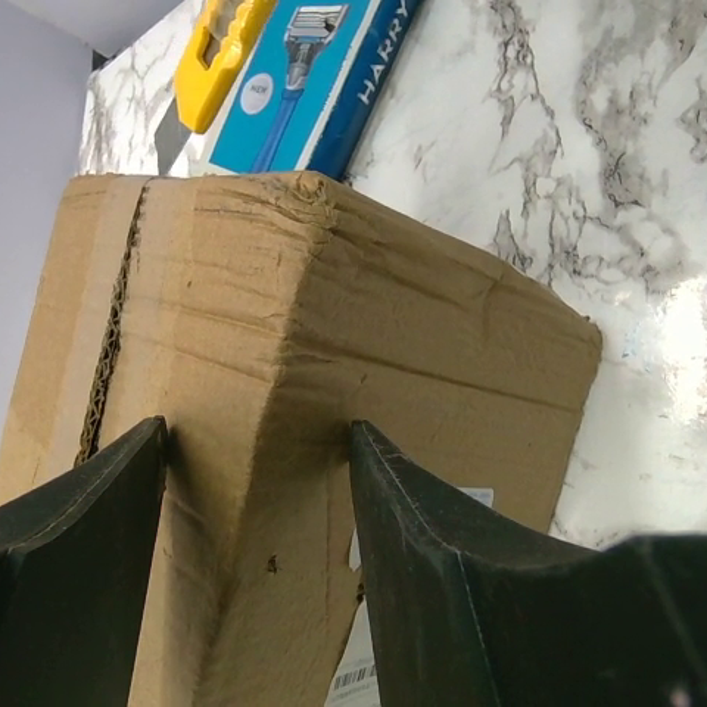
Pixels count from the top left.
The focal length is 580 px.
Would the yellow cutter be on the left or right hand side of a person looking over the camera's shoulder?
left

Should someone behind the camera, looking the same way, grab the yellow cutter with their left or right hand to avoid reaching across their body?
left

